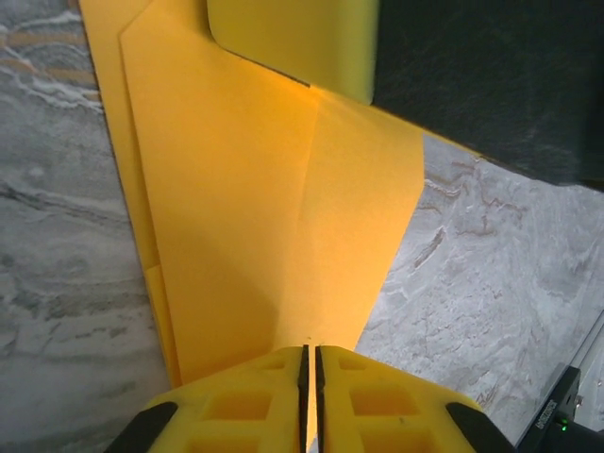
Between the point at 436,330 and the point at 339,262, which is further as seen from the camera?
the point at 436,330

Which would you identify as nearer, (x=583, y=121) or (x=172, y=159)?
(x=583, y=121)

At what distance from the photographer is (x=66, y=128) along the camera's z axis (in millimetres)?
61

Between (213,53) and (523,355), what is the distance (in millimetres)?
288

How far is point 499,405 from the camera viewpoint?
245 mm

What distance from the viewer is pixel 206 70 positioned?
0.246ft

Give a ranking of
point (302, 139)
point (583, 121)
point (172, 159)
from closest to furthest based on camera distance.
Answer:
point (583, 121) < point (172, 159) < point (302, 139)

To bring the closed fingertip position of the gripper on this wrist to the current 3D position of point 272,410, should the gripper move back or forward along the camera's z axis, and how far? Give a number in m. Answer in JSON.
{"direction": "back", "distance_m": 0.031}

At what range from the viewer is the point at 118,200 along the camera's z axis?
0.224 feet

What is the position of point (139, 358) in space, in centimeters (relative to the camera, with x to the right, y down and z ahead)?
(-3.4, 2.7, 7.5)

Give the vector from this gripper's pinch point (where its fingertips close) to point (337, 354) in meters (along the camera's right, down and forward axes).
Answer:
(0.006, -0.006, -0.010)

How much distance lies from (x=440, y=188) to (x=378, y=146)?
0.046 m

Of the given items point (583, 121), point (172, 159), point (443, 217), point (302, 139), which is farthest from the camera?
point (443, 217)

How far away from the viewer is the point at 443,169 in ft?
0.485

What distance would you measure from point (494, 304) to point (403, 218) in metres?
0.116

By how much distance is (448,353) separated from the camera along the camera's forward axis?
17.7 centimetres

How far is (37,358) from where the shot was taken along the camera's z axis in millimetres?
63

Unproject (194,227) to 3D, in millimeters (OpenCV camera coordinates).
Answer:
(-24, 0, 79)

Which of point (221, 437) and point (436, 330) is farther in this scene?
point (436, 330)

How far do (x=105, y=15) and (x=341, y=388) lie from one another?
0.078 metres

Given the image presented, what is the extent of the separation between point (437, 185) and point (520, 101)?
0.098 metres

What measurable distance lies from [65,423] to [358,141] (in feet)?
0.311

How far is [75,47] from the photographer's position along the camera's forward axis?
0.198ft

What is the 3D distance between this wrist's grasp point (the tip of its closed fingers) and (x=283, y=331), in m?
0.013

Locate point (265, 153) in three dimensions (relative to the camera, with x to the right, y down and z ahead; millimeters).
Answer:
(-10, -17, 88)

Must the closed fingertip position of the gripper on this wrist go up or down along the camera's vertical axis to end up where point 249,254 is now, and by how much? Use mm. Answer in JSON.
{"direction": "up", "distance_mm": 28}

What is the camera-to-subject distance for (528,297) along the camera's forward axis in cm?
25.3
